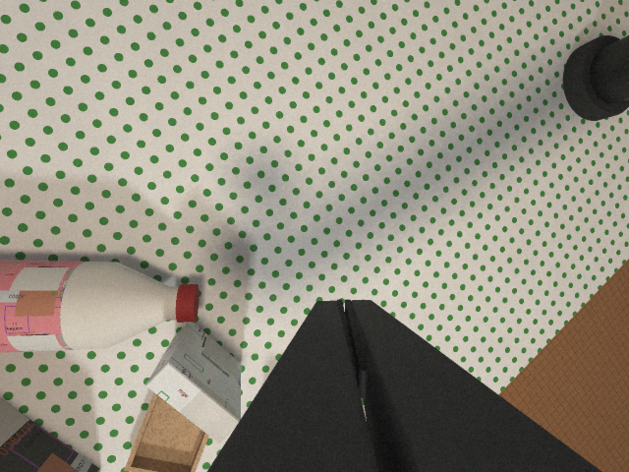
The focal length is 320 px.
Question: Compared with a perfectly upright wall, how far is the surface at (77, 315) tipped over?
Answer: 89°

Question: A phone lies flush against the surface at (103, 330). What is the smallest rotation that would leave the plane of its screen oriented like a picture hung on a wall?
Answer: 55°

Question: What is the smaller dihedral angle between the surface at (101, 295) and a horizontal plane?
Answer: 35°

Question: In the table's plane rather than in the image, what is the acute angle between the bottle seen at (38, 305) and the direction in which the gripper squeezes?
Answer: 4°

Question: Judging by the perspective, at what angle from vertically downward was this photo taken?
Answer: 13°

